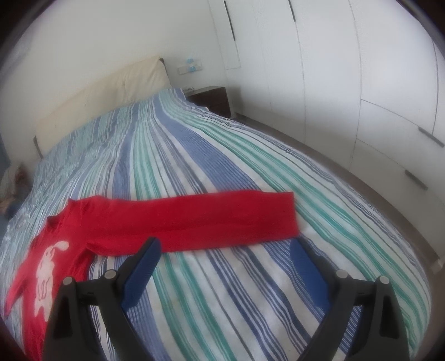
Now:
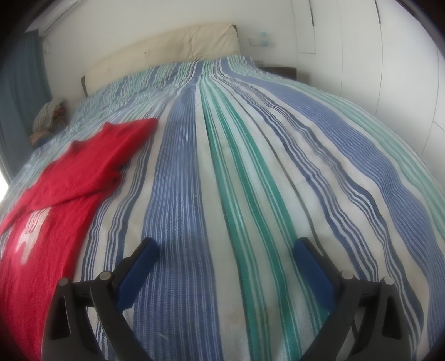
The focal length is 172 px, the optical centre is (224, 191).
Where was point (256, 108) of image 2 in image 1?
[169, 171]
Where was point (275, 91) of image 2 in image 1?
[186, 144]
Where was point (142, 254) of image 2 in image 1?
on the gripper
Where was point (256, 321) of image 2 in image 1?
[171, 311]
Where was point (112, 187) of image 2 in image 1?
[92, 256]
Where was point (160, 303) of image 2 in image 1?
[132, 311]
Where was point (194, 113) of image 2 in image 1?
[129, 184]
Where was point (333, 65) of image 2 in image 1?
[258, 74]
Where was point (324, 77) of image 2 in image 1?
[253, 88]
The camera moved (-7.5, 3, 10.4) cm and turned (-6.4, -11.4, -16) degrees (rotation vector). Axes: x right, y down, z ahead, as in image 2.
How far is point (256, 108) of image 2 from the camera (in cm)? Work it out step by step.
Same point in image 1: (169, 171)
Lens distortion: too large to triangulate
Depth by eye ≈ 24.3 cm
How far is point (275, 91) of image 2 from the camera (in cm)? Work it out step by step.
Same point in image 1: (186, 144)
Lens distortion: too large to triangulate
Depth by eye ≈ 29.3 cm
